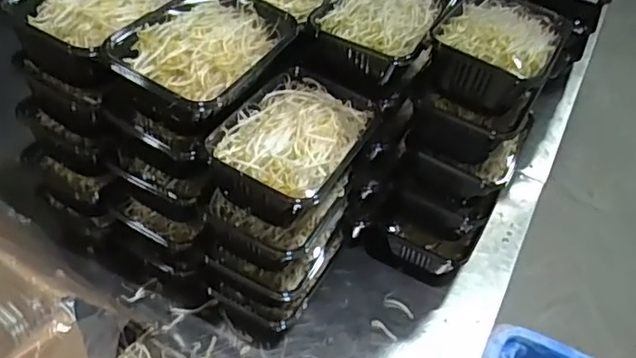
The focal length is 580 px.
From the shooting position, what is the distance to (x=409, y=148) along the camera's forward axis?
0.674 meters

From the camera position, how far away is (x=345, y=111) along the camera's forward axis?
61.0cm

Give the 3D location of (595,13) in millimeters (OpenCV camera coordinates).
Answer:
(501, -299, 1039)

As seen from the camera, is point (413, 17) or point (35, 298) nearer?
point (35, 298)

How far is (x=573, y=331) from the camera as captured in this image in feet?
5.711

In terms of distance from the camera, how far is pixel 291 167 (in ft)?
1.739

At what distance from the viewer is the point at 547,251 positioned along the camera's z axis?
175.3cm

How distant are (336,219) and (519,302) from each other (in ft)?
4.366

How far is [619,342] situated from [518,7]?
5.190ft

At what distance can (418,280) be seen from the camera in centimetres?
75.8

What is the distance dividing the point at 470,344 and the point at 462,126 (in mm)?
273

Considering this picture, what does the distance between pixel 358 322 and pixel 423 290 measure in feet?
0.330

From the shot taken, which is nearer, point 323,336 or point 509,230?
point 323,336

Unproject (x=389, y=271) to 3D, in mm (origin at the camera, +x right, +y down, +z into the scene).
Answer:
(95, 123, 765)

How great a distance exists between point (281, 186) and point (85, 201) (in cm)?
28.6

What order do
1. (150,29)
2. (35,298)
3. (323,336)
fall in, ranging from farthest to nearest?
(323,336), (150,29), (35,298)

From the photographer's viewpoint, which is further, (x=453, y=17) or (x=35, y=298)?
(x=453, y=17)

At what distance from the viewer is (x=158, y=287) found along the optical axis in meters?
0.718

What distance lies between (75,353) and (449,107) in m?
0.430

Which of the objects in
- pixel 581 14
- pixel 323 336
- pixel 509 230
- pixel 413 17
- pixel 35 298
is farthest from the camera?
pixel 581 14

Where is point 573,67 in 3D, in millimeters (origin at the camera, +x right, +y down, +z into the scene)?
(515, -224, 1160)

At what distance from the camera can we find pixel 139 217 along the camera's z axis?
0.643 meters

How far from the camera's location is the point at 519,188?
965 mm
